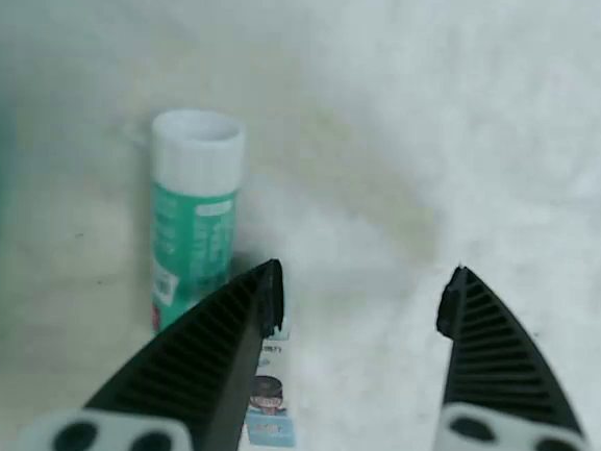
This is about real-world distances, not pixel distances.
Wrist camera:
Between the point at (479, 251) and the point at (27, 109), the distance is 13.4 cm.
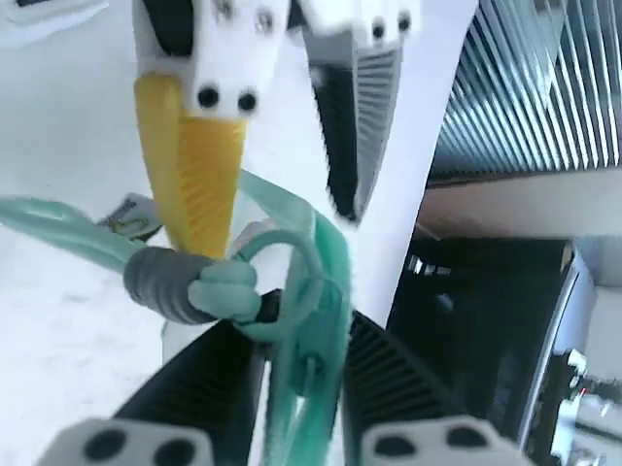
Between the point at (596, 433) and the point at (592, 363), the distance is 50.0 cm.
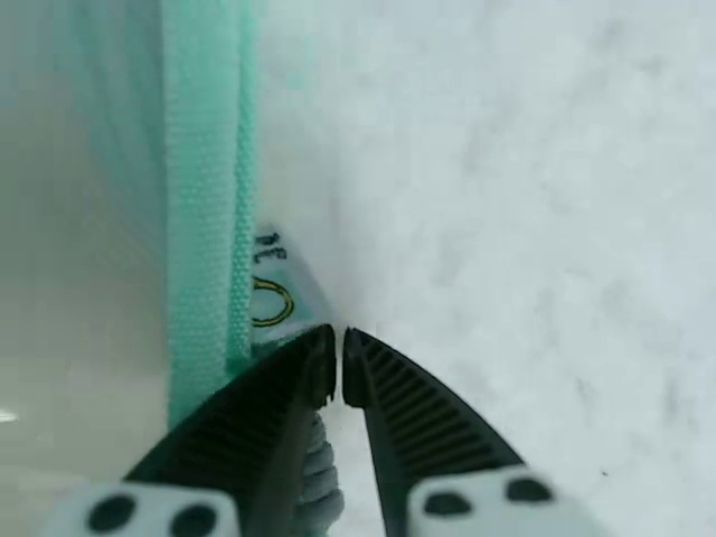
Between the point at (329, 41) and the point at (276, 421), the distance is 9.1 cm.
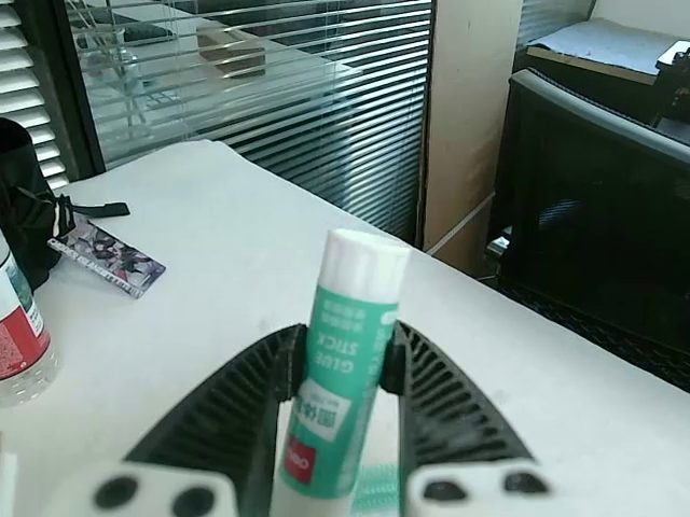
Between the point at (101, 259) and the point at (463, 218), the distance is 104.6 cm.
